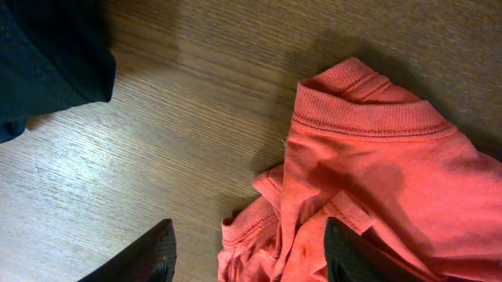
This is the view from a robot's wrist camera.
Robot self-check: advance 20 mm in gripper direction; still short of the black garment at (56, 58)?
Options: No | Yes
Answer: Yes
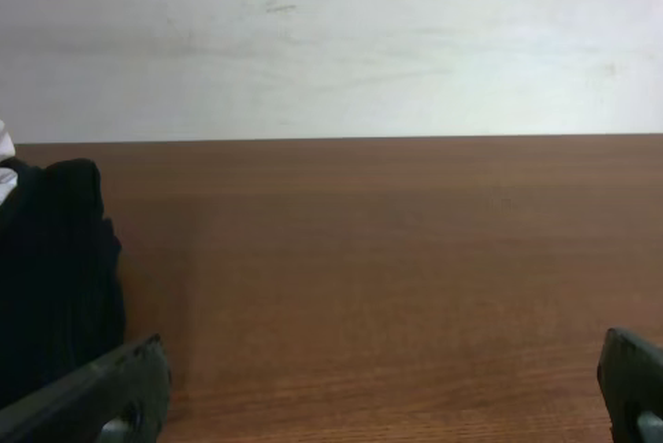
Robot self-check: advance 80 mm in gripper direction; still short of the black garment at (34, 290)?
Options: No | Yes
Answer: Yes
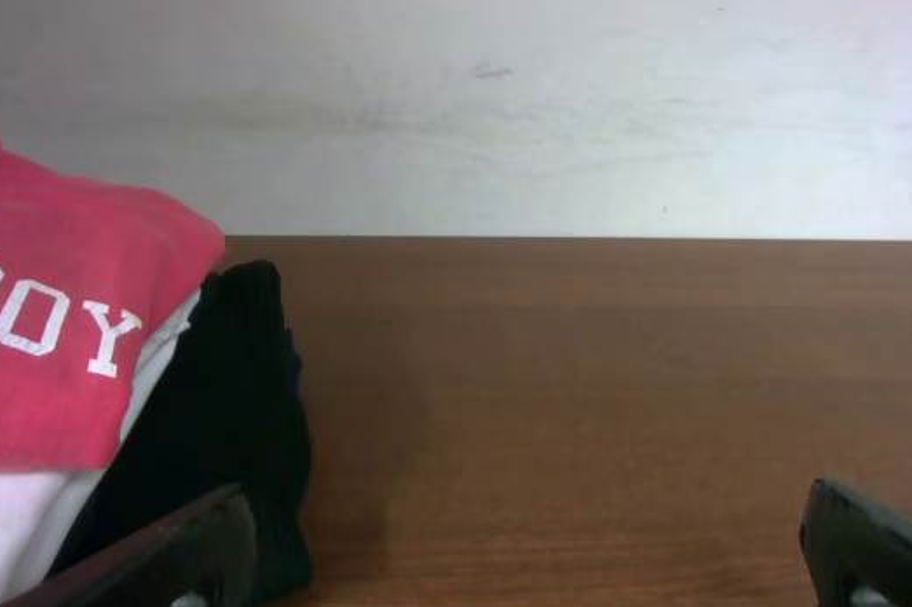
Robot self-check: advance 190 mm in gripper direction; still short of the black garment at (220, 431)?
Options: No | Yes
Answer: No
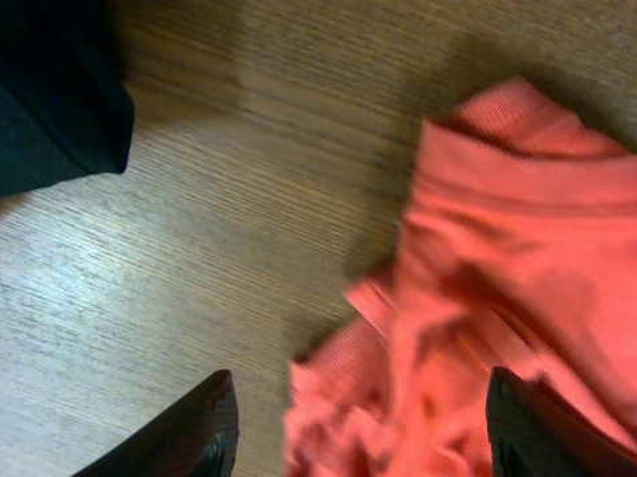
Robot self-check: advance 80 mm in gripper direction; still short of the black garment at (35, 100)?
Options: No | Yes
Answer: No
